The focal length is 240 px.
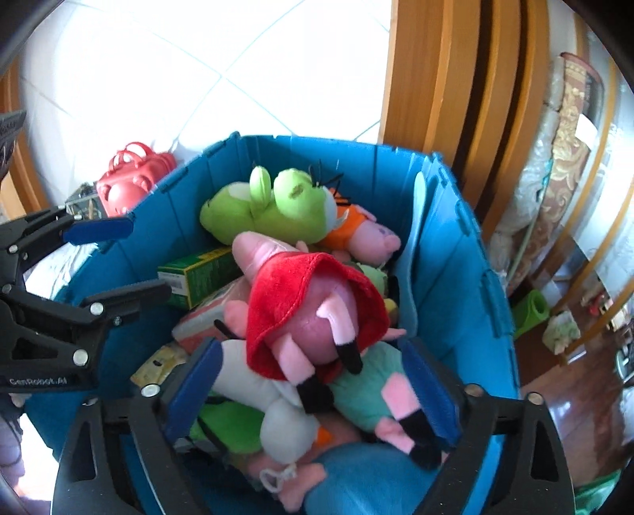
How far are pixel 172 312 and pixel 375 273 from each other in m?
0.303

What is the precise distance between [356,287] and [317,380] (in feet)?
0.244

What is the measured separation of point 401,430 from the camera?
146 millimetres

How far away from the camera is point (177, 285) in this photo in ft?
0.898

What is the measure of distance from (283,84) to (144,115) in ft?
1.495

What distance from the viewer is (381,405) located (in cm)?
16.2

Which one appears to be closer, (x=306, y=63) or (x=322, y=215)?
(x=322, y=215)

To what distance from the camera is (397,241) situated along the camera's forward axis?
1.331 ft

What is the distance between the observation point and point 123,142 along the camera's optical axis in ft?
1.869

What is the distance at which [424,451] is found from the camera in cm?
12.0

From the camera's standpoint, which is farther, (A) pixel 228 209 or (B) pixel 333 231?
(B) pixel 333 231

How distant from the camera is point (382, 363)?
18.0 centimetres

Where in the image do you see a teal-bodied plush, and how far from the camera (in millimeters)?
[365,386], 172 millimeters

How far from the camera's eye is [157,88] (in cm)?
46.6

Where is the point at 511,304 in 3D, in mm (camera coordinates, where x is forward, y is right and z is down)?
(899, 988, 167)

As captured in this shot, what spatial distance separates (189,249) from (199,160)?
142mm

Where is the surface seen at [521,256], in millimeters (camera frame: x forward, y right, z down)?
(714, 847, -57)

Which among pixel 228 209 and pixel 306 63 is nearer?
pixel 228 209
